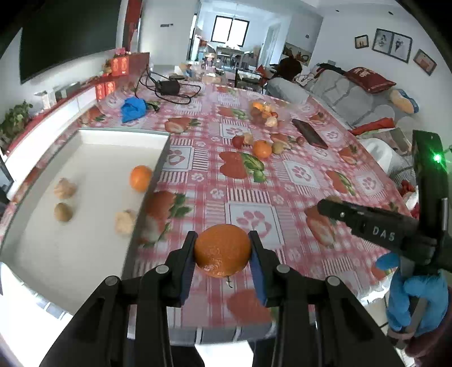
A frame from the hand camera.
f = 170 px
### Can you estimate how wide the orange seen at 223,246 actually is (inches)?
1.3 inches.

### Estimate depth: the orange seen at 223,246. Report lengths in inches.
3.6 inches.

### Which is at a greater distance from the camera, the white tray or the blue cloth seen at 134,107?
The blue cloth.

